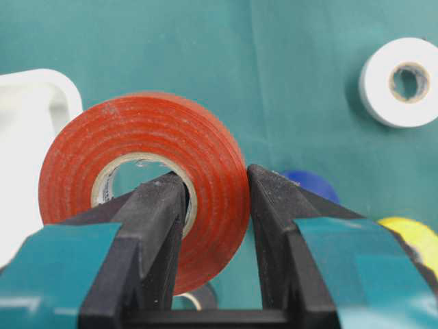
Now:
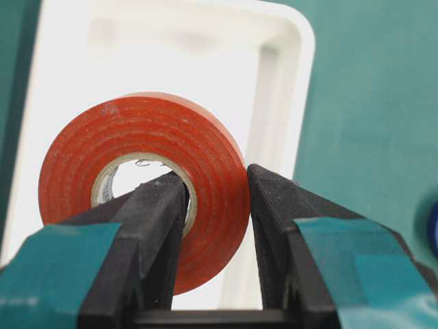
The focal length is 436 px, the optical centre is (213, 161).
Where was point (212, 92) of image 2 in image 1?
[23, 158]
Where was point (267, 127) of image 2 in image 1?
hidden
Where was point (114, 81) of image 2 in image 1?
out of view
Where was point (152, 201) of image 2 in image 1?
on the gripper
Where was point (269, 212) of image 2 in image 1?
on the gripper
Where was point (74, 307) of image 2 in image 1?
on the gripper
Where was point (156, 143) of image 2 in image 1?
moved
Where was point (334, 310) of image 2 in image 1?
on the gripper
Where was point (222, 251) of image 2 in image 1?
moved
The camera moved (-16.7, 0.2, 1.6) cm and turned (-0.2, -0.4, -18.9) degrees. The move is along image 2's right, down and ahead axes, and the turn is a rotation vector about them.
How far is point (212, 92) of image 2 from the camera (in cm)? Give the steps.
Match in image 1: (23, 158)
Lens distortion: small
Corrected for the turn = (23, 158) rotated by (0.2, 0.4, 18.9) degrees = (38, 96)
Parallax in x = 38 - 212 = -174 px
Pixels from centre = 38 - 213 = -175 px
Depth = (focal length * move right - pixels from centre * move ahead) / parallax = (436 * (-16.7) - (-175) * 1.6) / (-174) = (-7281.2 - (-280)) / (-174) = -7001.2 / (-174) = 40.2 cm
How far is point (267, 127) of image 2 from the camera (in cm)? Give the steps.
Match in image 1: hidden, so can't triangulate
Depth by eye ~ 39.7 cm
